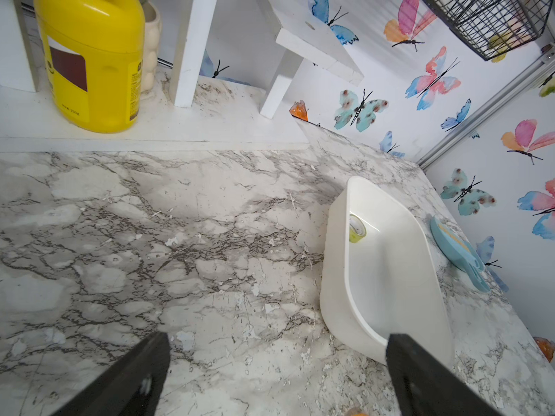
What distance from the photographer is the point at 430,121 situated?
67.7cm

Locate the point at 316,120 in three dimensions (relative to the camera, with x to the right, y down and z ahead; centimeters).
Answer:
(9.6, -20.3, 58.1)

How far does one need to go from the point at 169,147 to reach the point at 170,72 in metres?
0.142

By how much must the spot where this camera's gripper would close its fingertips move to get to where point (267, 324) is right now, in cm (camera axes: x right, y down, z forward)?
(-1.0, 6.1, 14.5)

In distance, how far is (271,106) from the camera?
0.409 metres

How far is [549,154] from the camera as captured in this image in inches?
22.31

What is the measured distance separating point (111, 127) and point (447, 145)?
34.41 inches

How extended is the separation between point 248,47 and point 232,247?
0.357 m

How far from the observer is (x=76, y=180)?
222 mm

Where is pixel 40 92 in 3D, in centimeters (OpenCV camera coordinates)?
(-23.5, -10.7, 23.3)

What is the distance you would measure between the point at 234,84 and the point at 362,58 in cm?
27.6

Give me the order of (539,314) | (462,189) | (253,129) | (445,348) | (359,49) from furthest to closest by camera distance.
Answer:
1. (462,189)
2. (539,314)
3. (359,49)
4. (253,129)
5. (445,348)

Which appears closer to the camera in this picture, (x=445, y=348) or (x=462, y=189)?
(x=445, y=348)

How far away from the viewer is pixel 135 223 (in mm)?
227

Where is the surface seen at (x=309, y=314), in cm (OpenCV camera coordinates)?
(3.7, 11.7, 27.0)

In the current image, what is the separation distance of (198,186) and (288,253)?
0.138 metres

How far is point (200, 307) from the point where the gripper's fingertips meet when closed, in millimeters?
146

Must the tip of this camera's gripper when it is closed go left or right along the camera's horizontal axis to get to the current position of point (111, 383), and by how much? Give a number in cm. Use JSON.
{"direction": "left", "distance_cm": 4.7}

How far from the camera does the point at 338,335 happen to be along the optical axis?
25.0 cm

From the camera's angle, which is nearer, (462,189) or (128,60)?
(128,60)

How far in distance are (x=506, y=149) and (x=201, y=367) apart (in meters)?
0.861

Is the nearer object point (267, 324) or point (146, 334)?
point (146, 334)

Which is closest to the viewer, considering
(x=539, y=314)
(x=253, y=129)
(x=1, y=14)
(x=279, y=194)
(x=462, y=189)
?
(x=1, y=14)

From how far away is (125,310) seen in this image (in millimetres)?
187

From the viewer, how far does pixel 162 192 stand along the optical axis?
0.259 meters

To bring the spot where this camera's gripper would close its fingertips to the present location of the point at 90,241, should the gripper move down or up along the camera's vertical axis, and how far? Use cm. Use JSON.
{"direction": "up", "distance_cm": 2.5}

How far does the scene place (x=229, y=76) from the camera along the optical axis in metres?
0.459
